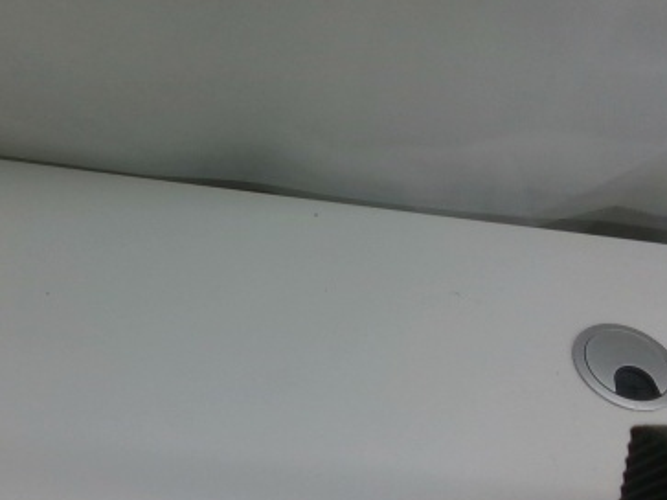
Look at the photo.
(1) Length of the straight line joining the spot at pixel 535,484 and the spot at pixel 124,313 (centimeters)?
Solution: 22.0 cm
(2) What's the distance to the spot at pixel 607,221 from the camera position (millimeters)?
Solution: Depth: 579 mm.
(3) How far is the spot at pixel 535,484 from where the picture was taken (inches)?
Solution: 15.6 in, roughly.
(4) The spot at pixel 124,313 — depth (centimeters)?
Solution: 43.1 cm.
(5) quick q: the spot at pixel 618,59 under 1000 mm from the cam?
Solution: yep
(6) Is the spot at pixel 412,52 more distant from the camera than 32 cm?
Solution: yep
